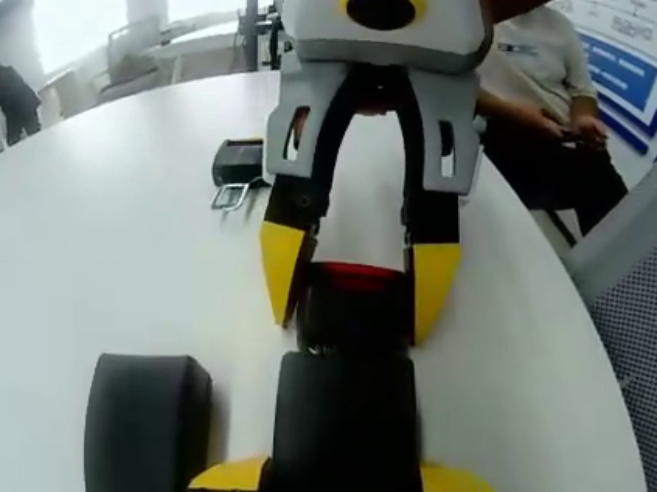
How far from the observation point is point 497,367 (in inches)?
5.70

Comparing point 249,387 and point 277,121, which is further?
point 277,121

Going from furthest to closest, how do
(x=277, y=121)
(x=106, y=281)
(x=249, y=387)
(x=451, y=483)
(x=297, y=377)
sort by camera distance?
1. (x=106, y=281)
2. (x=277, y=121)
3. (x=249, y=387)
4. (x=297, y=377)
5. (x=451, y=483)

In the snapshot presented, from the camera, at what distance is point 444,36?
0.371 ft

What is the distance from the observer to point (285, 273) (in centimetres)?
15.4

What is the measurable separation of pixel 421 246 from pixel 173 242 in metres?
0.16

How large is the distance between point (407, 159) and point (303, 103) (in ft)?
0.19

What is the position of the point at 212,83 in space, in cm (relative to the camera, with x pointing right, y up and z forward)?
(-21.5, 31.7, 54.1)

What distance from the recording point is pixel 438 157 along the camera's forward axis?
0.467 ft

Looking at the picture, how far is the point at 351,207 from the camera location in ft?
0.77

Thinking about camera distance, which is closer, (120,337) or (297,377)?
(297,377)

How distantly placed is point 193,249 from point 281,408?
0.442ft

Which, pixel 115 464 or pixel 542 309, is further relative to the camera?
pixel 542 309

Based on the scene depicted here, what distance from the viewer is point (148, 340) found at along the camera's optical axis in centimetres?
14.9

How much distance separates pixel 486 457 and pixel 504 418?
0.88 inches

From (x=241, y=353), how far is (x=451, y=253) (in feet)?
0.36

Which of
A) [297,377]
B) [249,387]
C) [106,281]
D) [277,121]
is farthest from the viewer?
[106,281]

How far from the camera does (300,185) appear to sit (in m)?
0.15

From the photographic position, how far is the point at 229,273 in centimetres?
18.5

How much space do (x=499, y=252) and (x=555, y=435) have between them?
0.426ft

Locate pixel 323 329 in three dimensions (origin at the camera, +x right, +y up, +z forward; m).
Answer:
(-0.002, -0.036, 0.138)

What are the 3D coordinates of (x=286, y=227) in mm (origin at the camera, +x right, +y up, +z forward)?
(-19, 9, 153)

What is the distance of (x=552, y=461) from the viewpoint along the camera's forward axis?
0.343ft
